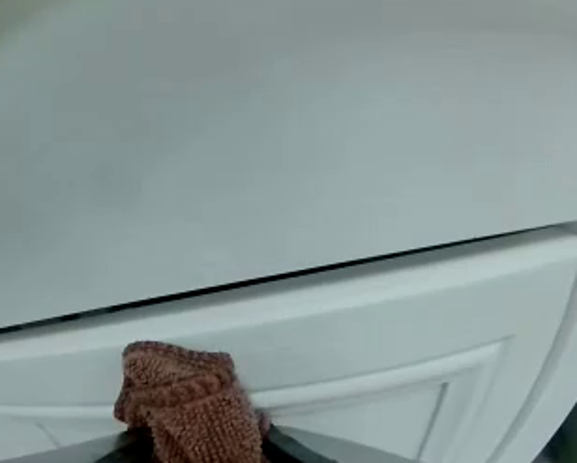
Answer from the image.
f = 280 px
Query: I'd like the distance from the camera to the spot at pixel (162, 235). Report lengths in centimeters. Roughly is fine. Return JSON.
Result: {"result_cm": 6}
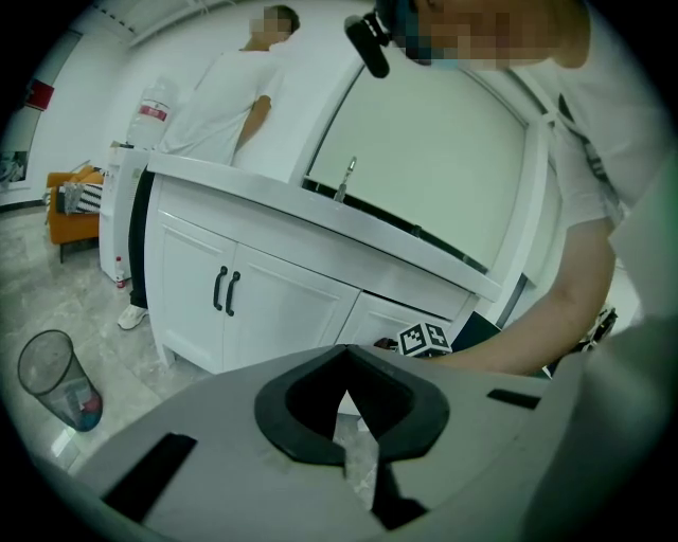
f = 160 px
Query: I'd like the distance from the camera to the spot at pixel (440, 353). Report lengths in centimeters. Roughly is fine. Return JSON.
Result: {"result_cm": 26}
